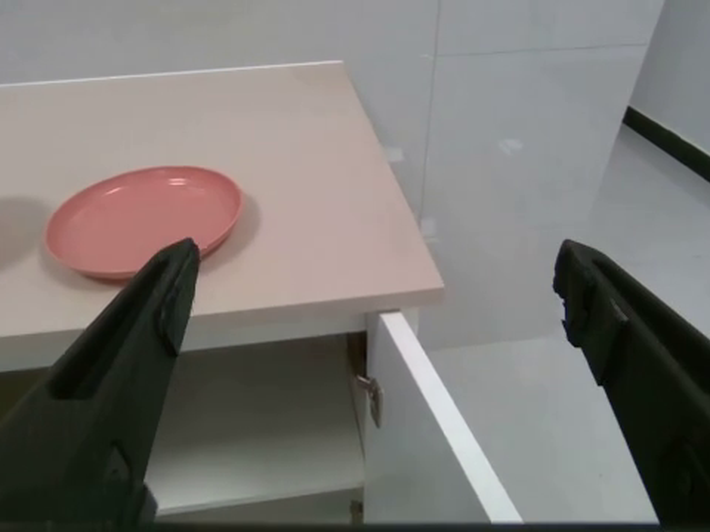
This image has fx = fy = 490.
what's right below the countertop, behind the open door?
an empty cabinet shelf
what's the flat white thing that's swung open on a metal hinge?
a cabinet door
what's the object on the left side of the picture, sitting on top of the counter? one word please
plate
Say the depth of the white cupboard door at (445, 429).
around 31 centimeters
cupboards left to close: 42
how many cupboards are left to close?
42 cupboards
